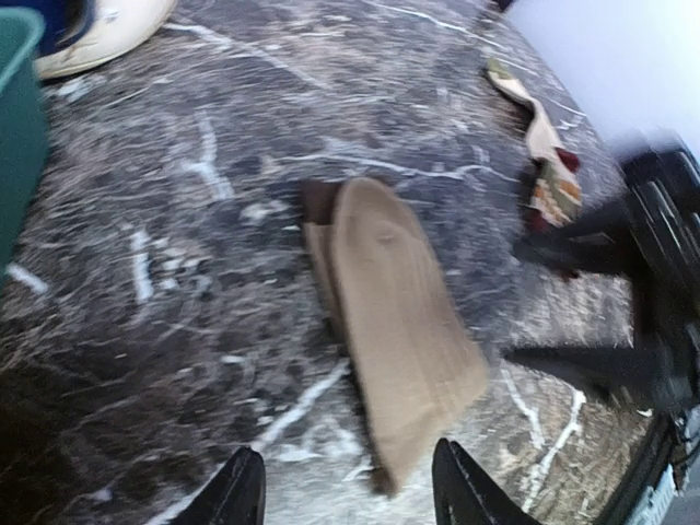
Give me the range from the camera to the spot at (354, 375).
19.5 cm
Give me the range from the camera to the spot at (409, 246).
22.5 cm
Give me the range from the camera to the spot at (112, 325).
15.5 cm
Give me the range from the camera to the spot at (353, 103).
27.7 cm
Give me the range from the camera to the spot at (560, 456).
22.9 cm
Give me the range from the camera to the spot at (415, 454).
18.6 cm
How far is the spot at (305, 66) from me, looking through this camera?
27.4 cm
